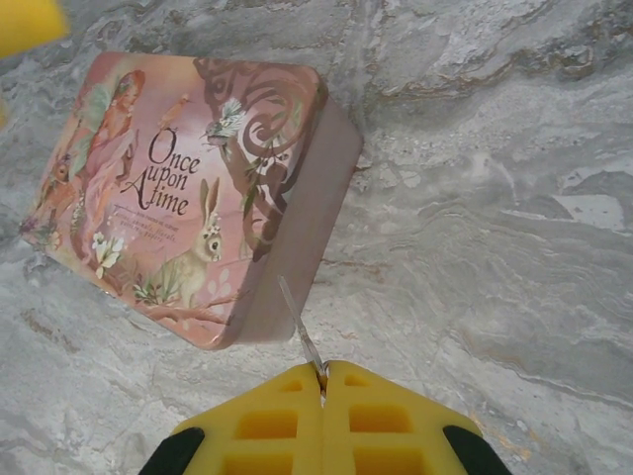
[request] Tell me the distance between the camera and the surface at [515, 33]. Report lengths in m.
[reply] 0.264
[request] Quick one: depth of the surface at [117, 120]? Report lengths in m.
[reply] 0.304
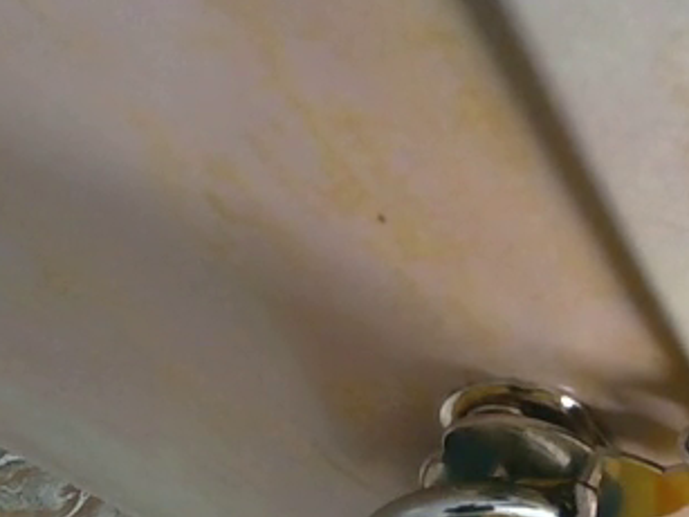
[request] Tell me the distance between the camera and the surface at [353, 473]. Report lengths in m.
[reply] 0.090
[request] Quick one: depth of the surface at [326, 50]? Report lengths in m.
[reply] 0.046
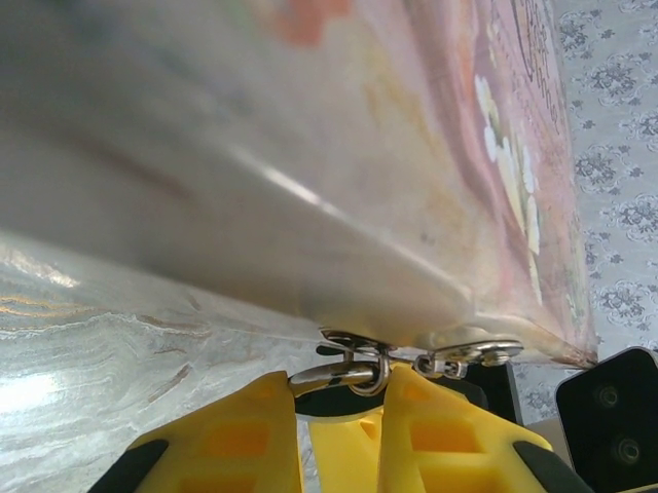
[request] Tell me the distance between the camera and the surface at [217, 455]. Report lengths in m.
[reply] 0.060
[request] Quick one: depth of the surface at [579, 458]? Report lengths in m.
[reply] 0.140
